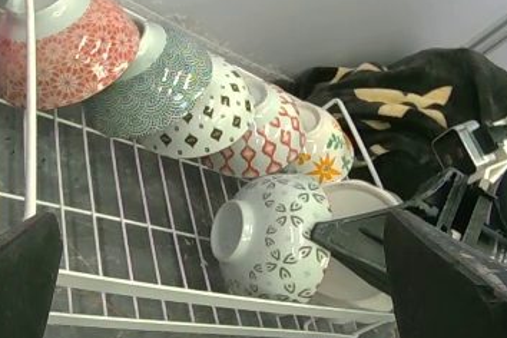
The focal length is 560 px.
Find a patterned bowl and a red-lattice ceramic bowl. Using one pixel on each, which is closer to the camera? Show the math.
Patterned bowl: at (169, 73), depth ≈ 43.6 cm
Red-lattice ceramic bowl: at (86, 37), depth ≈ 38.4 cm
Compare the depths: 38.4 < 43.6
Answer: red-lattice ceramic bowl
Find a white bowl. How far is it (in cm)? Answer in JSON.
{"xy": [354, 196], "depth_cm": 51.3}
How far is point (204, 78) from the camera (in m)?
0.457
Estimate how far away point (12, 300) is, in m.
0.115
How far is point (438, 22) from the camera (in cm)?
88.1
